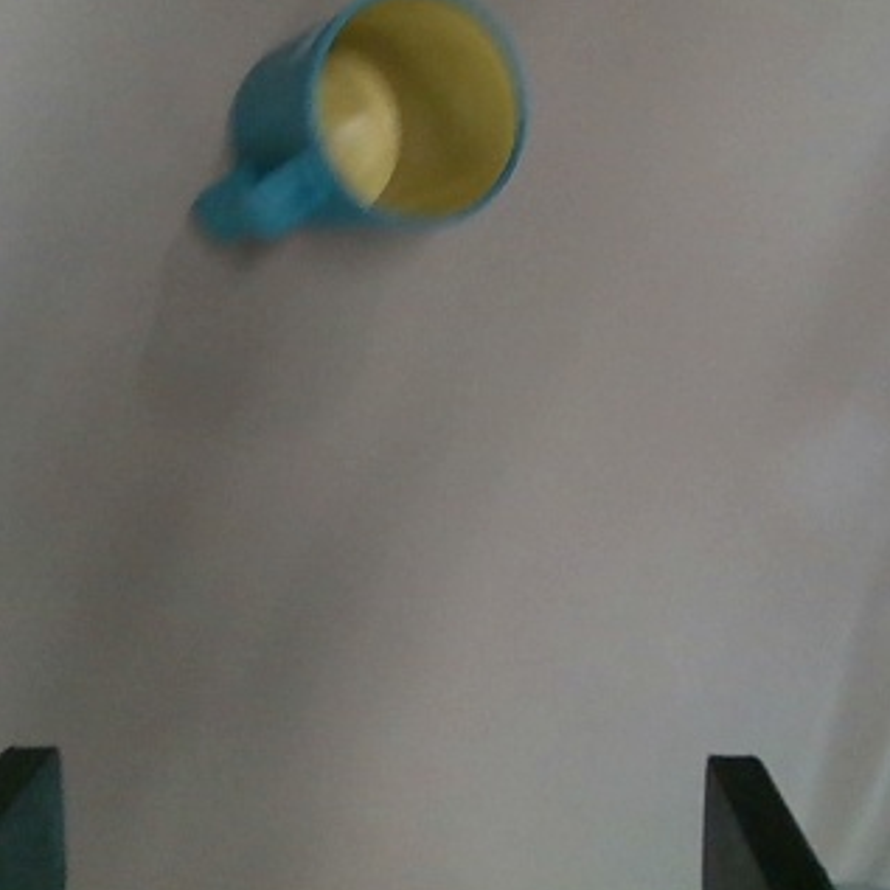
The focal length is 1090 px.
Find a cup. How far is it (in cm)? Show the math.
Location: (386, 119)
Opposite edges: (232, 121), (523, 95)
Apparent size = sqrt((523 - 232)^2 + (121 - 95)^2) = 292 px
Physical size ≈ 11.3 cm
Distance from the camera = focal length * physical size / apparent size = 1090 * 11.3 / 292 = 42.2 cm
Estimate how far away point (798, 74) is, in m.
0.59
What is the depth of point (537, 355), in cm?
51.5
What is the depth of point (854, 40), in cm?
60.5
